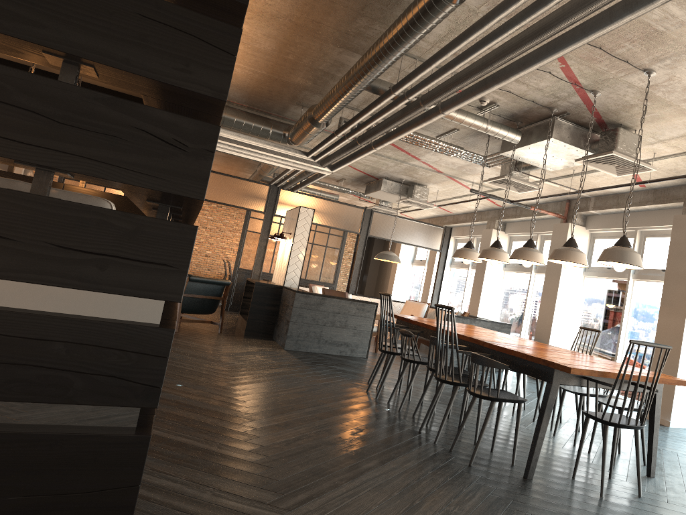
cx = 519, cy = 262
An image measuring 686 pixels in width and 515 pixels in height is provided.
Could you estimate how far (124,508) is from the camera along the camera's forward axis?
1974 millimetres

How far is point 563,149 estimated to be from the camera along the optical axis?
236 inches

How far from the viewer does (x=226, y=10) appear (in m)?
2.22

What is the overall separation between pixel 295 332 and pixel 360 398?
9.52ft

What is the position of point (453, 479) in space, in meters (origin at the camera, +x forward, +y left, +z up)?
(3.43, 0.40, -1.33)

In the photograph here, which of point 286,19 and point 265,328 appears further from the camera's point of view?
point 265,328

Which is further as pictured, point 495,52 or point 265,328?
point 265,328

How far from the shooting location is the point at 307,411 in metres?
4.50

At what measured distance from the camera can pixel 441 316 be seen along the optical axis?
173 inches

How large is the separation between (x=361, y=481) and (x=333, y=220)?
9.71 meters

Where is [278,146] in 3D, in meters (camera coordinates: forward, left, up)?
(7.79, 3.38, 1.63)

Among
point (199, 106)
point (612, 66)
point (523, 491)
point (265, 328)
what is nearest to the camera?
point (199, 106)

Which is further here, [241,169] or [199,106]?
[241,169]

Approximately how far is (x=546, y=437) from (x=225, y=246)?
13.3 meters

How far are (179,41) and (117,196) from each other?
5194 millimetres

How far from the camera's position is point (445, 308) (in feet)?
14.2

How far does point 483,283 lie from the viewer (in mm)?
11717

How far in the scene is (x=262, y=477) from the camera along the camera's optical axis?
2938 mm

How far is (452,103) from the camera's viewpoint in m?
4.75

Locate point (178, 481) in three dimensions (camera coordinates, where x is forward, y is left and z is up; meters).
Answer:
(2.70, 1.65, -1.06)

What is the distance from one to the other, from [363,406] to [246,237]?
8645mm

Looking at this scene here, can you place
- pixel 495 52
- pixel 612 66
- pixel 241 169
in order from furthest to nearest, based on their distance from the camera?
pixel 241 169 → pixel 612 66 → pixel 495 52

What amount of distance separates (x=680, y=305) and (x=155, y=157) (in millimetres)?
6080
